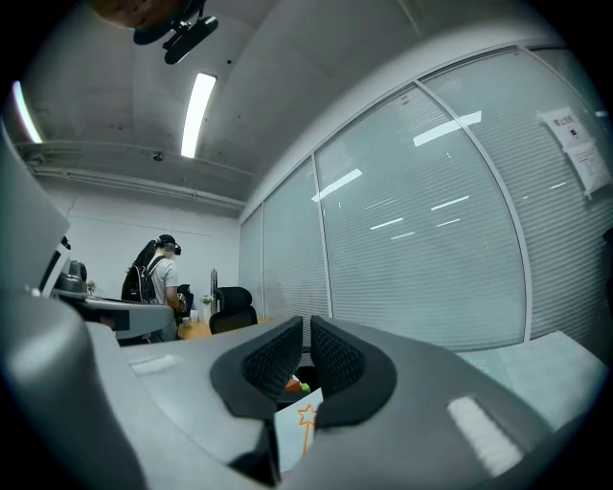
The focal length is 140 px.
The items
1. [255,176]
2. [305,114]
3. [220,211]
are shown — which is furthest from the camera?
[220,211]

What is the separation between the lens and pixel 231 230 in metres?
2.93

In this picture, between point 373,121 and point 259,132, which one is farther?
point 259,132

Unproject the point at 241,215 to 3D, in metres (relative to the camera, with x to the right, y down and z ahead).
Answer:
(-1.396, -0.626, 2.921)

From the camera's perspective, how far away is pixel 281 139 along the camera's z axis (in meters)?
1.98

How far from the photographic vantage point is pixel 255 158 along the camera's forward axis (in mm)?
2718

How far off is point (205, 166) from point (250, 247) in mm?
1934

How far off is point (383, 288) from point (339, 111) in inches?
63.50

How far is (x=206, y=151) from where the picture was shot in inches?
90.91

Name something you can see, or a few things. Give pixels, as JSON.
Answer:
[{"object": "star stick", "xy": [306, 421]}]

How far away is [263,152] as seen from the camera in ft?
8.16

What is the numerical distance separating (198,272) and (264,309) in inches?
64.54

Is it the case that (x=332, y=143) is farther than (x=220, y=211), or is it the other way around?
(x=220, y=211)

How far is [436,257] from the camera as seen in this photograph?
55.8cm

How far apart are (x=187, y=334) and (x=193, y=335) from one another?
0.233 ft

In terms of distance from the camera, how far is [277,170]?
1.90 meters

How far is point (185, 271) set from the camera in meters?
2.19

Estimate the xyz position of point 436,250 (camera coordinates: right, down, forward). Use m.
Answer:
(0.619, 0.025, 0.561)
